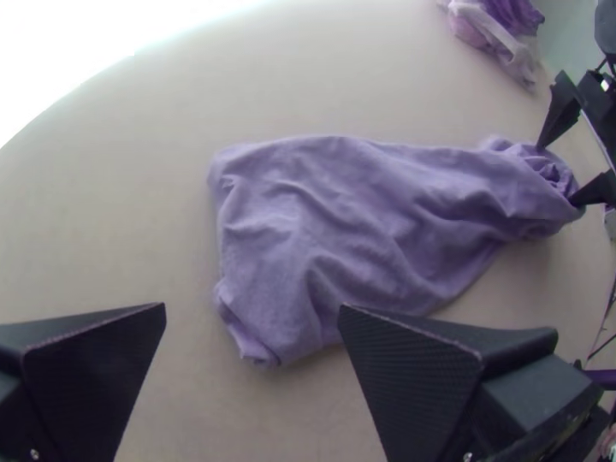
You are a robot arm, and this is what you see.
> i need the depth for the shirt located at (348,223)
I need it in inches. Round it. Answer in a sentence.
The estimated depth of the shirt located at (348,223) from the camera is 9 in.
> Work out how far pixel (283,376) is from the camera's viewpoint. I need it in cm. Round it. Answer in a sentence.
Looking through the camera, pixel (283,376) is about 22 cm away.
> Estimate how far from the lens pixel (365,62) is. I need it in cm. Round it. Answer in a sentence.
The distance between the lens and pixel (365,62) is 34 cm.
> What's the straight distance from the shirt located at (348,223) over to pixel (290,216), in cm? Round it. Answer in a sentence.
A string stretched from the shirt located at (348,223) to pixel (290,216) would measure 5 cm.
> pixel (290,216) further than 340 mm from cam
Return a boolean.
false
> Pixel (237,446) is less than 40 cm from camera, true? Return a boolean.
true
